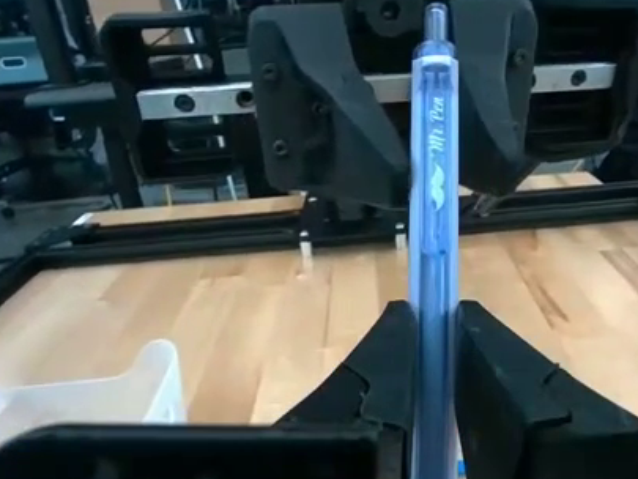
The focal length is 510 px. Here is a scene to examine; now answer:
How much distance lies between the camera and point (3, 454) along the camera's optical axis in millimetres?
39

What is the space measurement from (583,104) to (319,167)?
0.110m

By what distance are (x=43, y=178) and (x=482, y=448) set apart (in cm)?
388.1

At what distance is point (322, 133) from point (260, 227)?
1.539 ft

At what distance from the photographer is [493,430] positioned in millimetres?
68

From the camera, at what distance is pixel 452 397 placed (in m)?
0.091

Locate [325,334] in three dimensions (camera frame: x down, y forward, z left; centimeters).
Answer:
(8.0, 43.2, -0.7)

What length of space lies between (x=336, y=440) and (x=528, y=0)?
165mm

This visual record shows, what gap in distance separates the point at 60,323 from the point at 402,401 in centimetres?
51.0

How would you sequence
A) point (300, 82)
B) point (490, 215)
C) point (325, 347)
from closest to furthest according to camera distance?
point (300, 82), point (325, 347), point (490, 215)

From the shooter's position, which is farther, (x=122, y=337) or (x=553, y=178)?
(x=553, y=178)

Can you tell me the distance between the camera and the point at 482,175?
0.400 ft

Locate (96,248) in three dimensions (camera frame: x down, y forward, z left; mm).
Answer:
(10, 618, 250)

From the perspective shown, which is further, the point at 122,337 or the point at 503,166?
the point at 122,337

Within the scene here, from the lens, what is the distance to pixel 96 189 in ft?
11.541

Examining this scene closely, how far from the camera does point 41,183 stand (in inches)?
138.15

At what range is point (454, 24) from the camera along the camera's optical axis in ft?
0.486

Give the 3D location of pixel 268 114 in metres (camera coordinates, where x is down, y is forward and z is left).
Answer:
(-0.039, 0.161, 0.015)

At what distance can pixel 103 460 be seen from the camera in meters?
0.038

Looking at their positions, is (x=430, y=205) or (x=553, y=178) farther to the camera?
(x=553, y=178)

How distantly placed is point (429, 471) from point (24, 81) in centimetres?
184.0

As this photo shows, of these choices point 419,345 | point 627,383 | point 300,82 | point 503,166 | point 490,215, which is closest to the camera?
point 419,345

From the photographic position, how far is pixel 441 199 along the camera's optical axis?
0.097m
